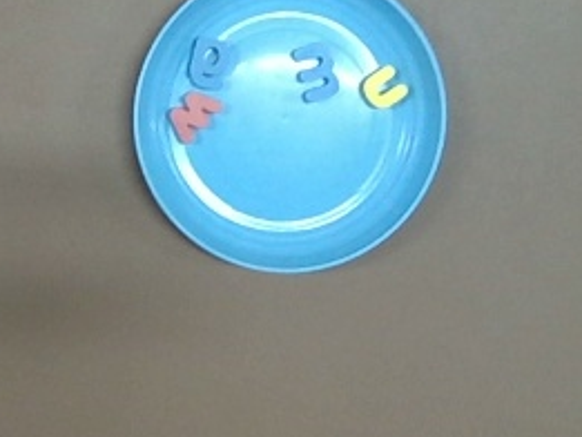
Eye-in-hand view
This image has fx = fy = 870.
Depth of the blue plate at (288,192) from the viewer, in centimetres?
57.9

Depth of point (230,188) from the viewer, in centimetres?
57.4

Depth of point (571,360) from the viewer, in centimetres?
62.2

